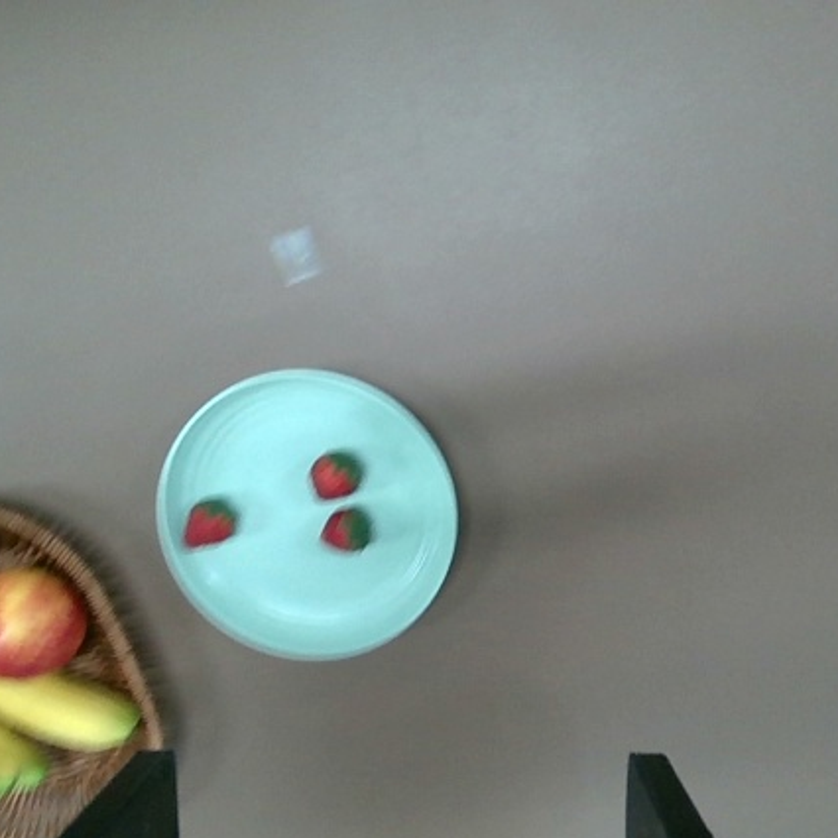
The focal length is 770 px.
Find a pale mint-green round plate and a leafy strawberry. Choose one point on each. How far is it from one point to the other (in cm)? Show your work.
Pale mint-green round plate: at (299, 598), depth ≈ 53.9 cm
Leafy strawberry: at (349, 530), depth ≈ 50.3 cm
Gap across the image ≈ 6.5 cm
Depth gap = 53.9 − 50.3 = 3.6 cm
Straight-line distance = √(gap across the image² + depth gap²) = √(6.5² + 3.6²) = 7.4 cm
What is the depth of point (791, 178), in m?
0.46
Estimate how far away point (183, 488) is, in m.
0.51
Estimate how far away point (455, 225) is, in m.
0.47
